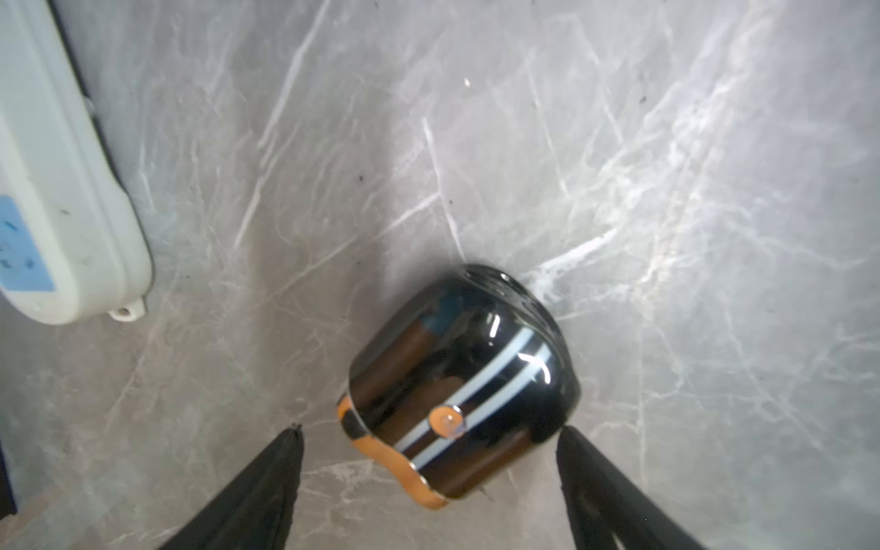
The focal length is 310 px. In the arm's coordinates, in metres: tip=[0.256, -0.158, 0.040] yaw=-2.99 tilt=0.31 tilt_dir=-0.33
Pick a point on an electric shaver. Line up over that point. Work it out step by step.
Electric shaver: pixel (457, 381)
Spot straight below the gripper: (431, 444)
Offset right in the picture ≈ 0.009 m
Offset up in the picture ≈ 0.025 m
Picture right, in the arm's axes = (cos(yaw), sin(yaw)) = (cos(-2.99), sin(-2.99)) = (-0.989, -0.151)
Picture up, in the arm's axes = (-sin(yaw), cos(yaw)) = (0.151, -0.989)
Move = offset right × picture right + offset up × picture up = 0.009 × (-0.989, -0.151) + 0.025 × (0.151, -0.989) = (-0.005, -0.026) m
Goal = tip + move = (0.256, -0.158) + (-0.005, -0.026) = (0.251, -0.184) m
Length of the move = √((-0.005)² + (-0.026)²) = 0.026 m
Lined up to begin with (within 0.02 m)? 0.026 ≥ 0.02, so no
